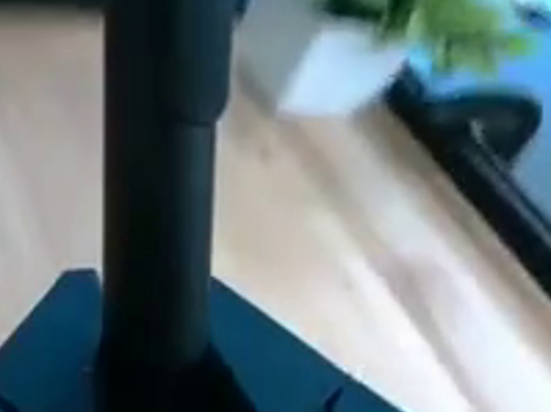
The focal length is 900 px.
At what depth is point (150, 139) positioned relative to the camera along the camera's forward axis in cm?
7.5

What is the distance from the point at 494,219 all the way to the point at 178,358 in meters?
0.448

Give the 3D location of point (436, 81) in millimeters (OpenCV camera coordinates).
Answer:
(87, -72, 545)

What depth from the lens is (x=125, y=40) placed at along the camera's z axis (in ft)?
0.239

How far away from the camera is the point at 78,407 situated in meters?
0.070

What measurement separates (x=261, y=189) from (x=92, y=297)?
35.6 cm

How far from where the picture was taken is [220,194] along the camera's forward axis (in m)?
0.433

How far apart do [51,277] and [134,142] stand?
0.286 meters

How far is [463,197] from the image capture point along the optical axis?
52.3cm

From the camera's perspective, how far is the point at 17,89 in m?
0.420

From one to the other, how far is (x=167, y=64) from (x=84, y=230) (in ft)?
1.021

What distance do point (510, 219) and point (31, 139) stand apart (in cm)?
25.5

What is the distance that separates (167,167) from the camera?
76 mm

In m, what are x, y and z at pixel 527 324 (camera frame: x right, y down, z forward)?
(0.112, 0.055, 0.465)

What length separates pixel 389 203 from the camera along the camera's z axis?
1.600 ft

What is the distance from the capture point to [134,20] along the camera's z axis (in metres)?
0.072

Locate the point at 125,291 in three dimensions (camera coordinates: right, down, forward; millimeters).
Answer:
(-13, 8, 79)
